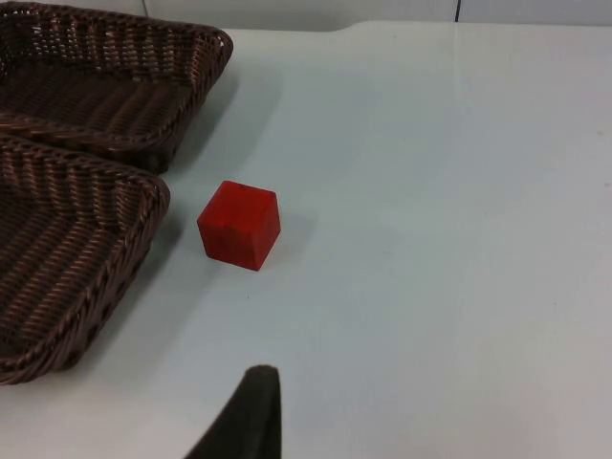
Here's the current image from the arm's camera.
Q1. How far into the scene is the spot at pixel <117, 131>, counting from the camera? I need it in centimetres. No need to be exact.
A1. 59 centimetres

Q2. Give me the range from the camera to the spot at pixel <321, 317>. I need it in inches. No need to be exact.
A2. 18 inches

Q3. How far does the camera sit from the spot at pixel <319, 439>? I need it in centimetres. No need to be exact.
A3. 39 centimetres

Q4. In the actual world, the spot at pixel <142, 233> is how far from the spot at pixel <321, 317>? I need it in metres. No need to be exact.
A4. 0.15 metres

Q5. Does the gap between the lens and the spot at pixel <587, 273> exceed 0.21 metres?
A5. Yes

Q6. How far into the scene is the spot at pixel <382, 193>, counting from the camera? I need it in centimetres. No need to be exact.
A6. 54 centimetres

